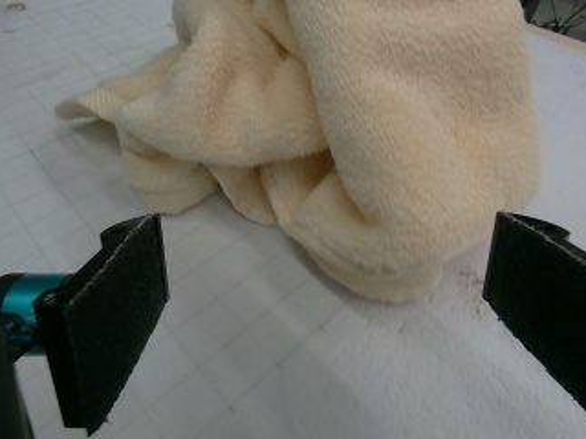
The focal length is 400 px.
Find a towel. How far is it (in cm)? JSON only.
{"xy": [354, 128], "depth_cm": 13.0}
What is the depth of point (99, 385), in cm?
7.0
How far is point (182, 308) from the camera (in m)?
0.167
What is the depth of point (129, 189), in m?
0.214
